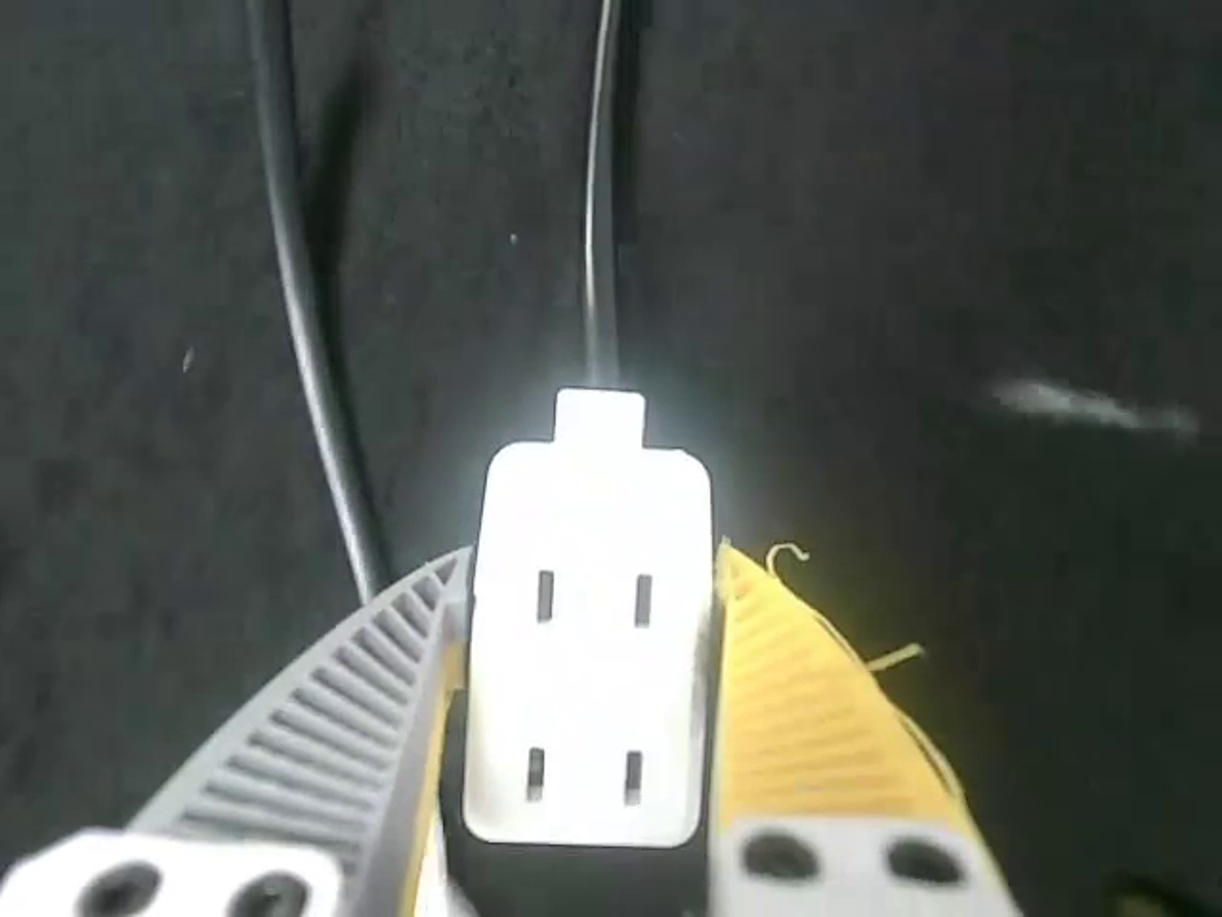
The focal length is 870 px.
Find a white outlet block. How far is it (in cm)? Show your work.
Position in the image: (594, 652)
Opposite edges: (473, 612), (709, 624)
Span in the image = √((709 - 473)² + (624 - 612)²) = 236 px
Actual span ≈ 3.3 cm
Depth = focal length × actual span / span in the image = 870 × 3.3 / 236 = 12.2 cm
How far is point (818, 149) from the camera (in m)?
0.136
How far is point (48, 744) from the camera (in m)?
0.154
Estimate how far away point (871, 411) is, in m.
0.142
